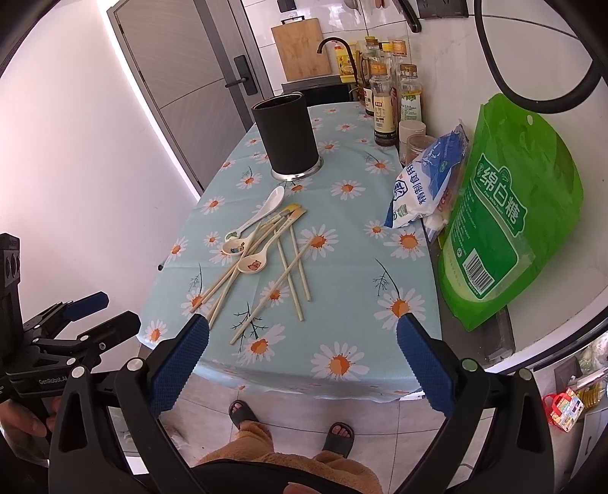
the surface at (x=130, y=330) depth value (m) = 0.13
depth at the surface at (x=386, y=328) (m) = 0.25
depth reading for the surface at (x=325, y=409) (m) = 0.90
